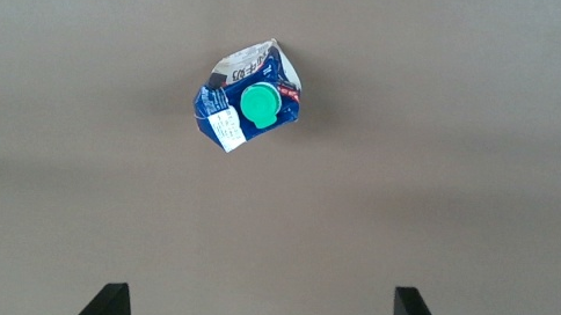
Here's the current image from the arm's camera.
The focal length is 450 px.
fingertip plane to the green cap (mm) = 219
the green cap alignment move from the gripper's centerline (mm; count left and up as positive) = (16, 60)
